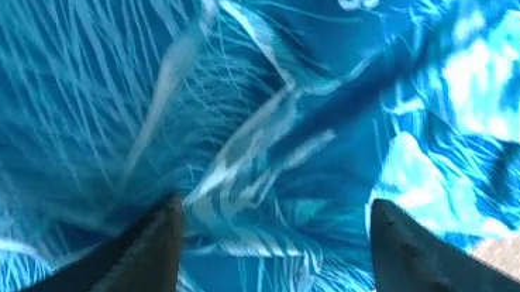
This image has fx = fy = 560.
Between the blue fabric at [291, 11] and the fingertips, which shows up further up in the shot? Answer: the blue fabric at [291, 11]
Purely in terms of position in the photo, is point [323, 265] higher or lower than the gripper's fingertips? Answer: lower
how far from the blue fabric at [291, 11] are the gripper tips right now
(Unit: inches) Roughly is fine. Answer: 2 inches
